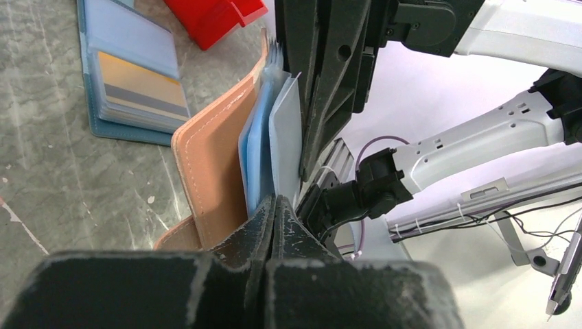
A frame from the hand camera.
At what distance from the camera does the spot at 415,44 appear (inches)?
About 10.1 inches
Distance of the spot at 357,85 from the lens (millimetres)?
About 220 millimetres
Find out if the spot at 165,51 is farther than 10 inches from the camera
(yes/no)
Yes
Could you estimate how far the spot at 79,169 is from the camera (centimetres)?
About 21.9 centimetres
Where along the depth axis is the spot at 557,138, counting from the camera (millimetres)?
About 353 millimetres
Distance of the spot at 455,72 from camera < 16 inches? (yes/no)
No
